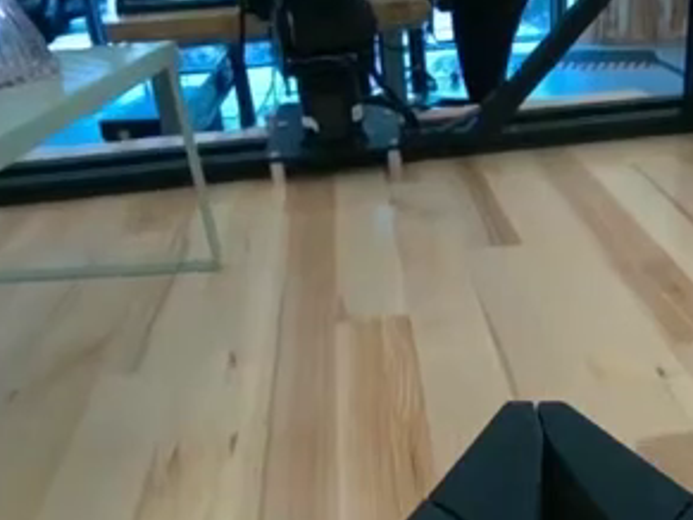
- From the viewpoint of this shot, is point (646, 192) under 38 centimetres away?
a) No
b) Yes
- a)
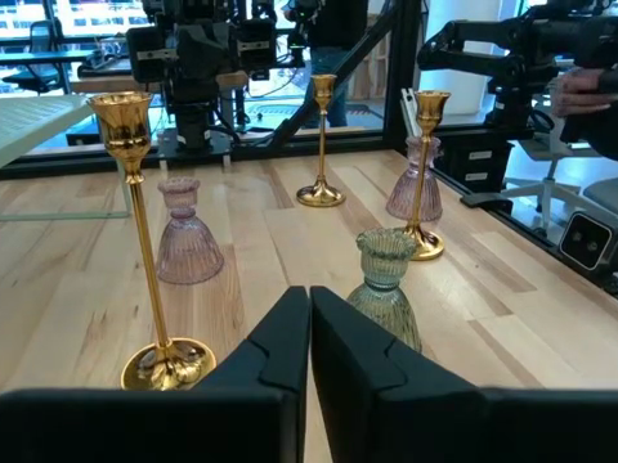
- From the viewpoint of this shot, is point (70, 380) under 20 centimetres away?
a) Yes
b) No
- b)
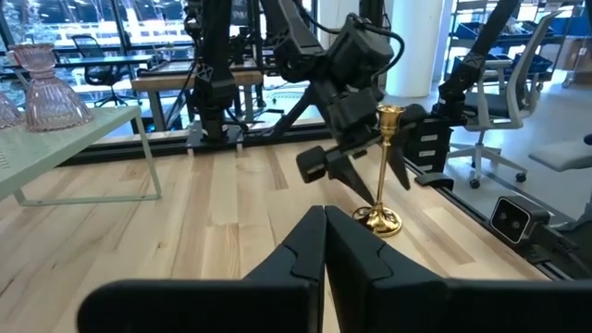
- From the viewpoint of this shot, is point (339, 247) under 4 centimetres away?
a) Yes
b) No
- b)
